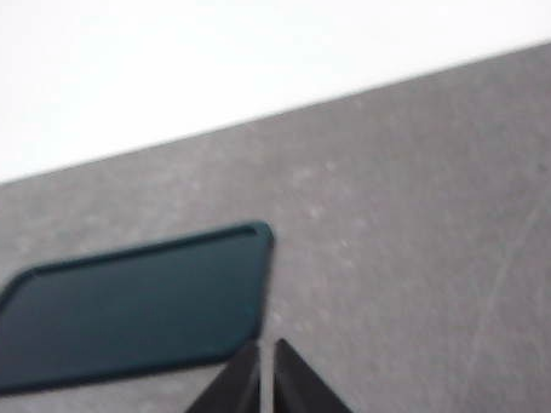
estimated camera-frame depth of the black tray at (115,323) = 423 mm
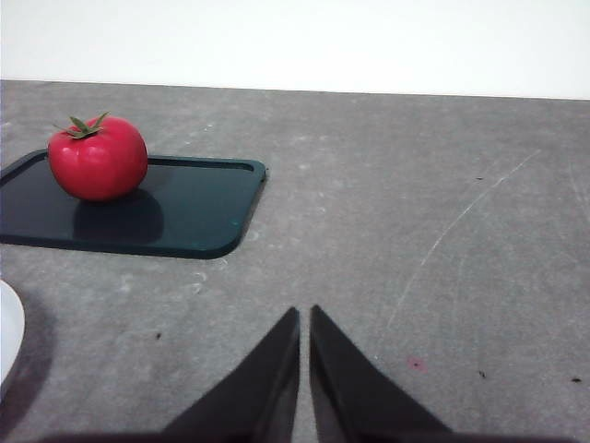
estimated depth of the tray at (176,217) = 369 mm
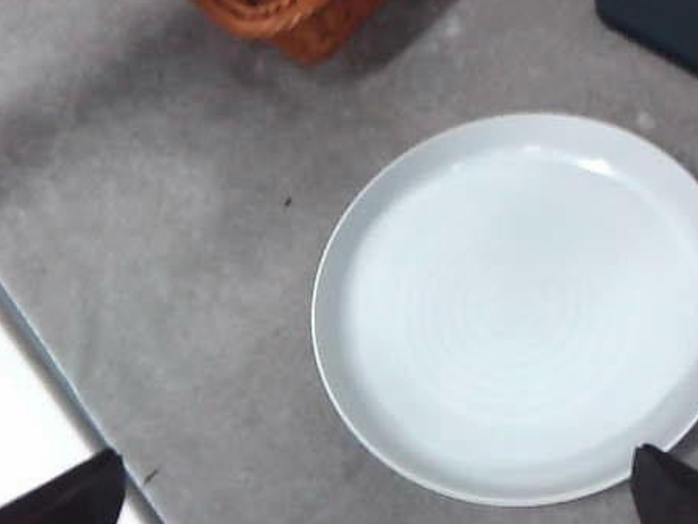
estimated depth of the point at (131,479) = 348 mm
